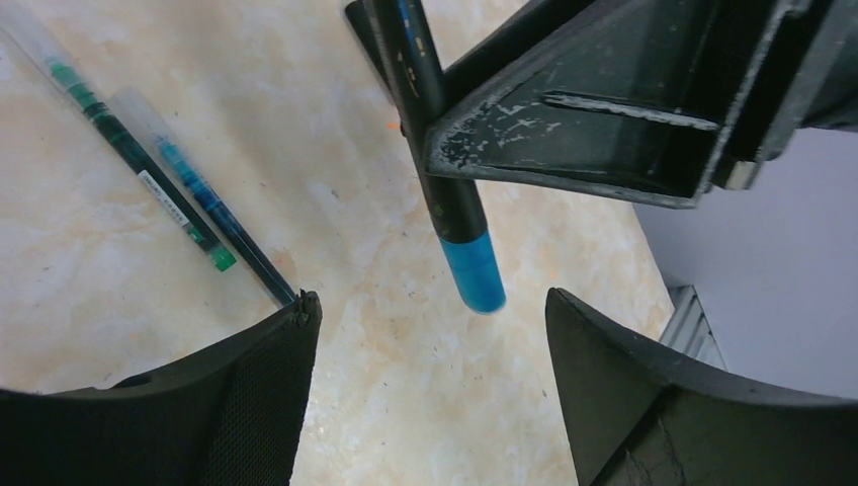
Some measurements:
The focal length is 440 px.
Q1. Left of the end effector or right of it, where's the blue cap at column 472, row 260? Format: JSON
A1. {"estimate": "right"}

